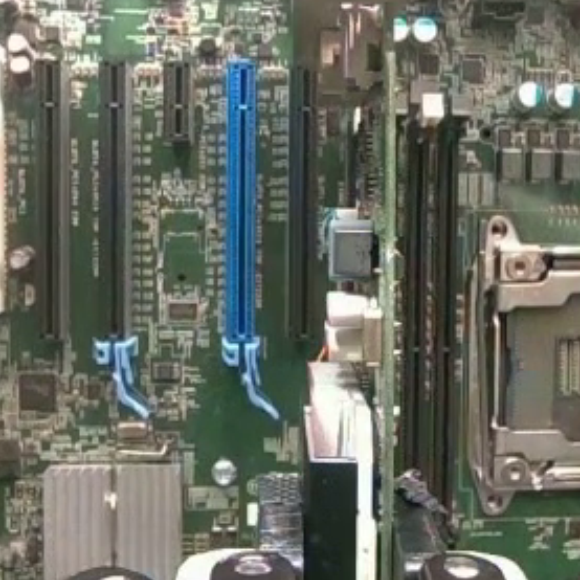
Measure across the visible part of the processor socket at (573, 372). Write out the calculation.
Real size: about 8.3 cm
Endpoints: (573, 248), (573, 488)
Size in pixels = 488 - 248 = 240 px
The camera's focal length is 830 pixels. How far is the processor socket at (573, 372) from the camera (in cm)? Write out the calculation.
Distance = focal length * real size / size in pixels = 830 * 8.3 / 240 = 28.7 cm
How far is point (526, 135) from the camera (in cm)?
28.0
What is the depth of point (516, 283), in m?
0.28
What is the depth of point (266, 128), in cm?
27.4
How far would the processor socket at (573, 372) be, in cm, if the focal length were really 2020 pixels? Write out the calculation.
Distance = focal length * real size / size in pixels = 2020 * 8.3 / 240 = 69.9 cm
